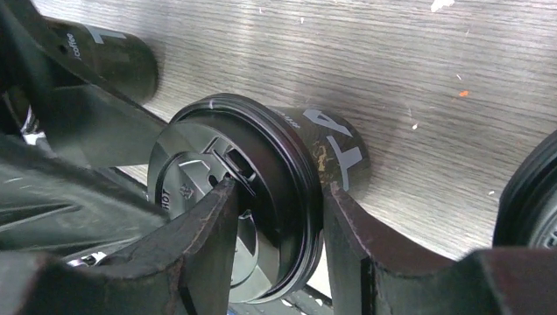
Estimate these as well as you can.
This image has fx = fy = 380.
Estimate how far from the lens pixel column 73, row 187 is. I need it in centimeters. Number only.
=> 14
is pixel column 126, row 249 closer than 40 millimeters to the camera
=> no
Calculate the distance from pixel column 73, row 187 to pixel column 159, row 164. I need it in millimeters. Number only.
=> 33
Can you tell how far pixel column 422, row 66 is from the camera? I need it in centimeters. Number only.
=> 19
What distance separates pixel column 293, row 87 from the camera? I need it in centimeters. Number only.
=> 24
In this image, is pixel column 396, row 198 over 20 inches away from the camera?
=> no
